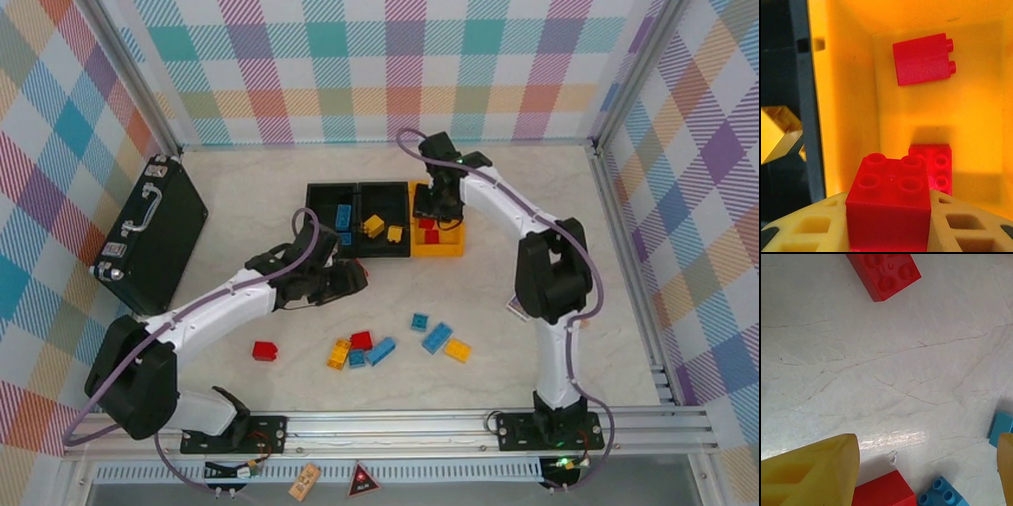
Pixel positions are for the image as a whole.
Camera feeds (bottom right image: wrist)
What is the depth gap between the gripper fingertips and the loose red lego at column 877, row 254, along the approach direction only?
About 3.7 inches.

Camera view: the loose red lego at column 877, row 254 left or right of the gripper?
Left.

